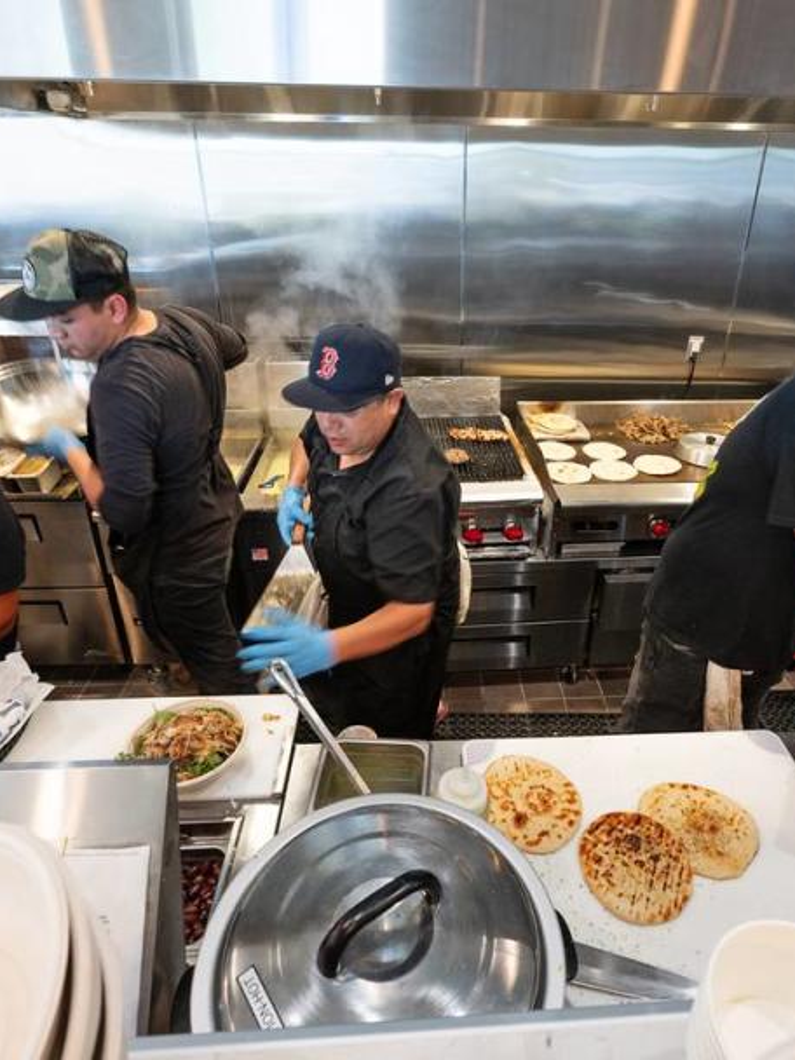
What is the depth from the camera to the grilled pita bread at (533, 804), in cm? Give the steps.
Edge pixels: (531, 756), (531, 854)
Actual size parallel to the image plane: about 21.6 cm
Apparent size = 854 - 756 = 98 px
Focal length: about 640 px
Distance from the camera = focal length * actual size / apparent size = 640 * 21.6 / 98 = 141.1 cm
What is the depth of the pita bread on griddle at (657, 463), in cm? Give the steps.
Edge pixels: (633, 464), (682, 464)
Actual size parallel to the image plane: about 28.1 cm
Apparent size = 682 - 633 = 49 px
Distance from the camera = focal length * actual size / apparent size = 640 * 28.1 / 49 = 367.0 cm
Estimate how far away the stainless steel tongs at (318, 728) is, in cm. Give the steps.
Edge pixels: (270, 663), (370, 794)
Actual size parallel to the image plane: about 31.4 cm
Apparent size = sqrt((370 - 270)^2 + (794 - 663)^2) = 165 px
Distance from the camera = focal length * actual size / apparent size = 640 * 31.4 / 165 = 121.8 cm
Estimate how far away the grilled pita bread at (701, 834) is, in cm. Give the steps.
Edge pixels: (660, 783), (742, 876)
Actual size parallel to the image plane: about 26.3 cm
Apparent size = sqrt((742 - 660)^2 + (876 - 783)^2) = 124 px
Distance from the camera = focal length * actual size / apparent size = 640 * 26.3 / 124 = 135.7 cm
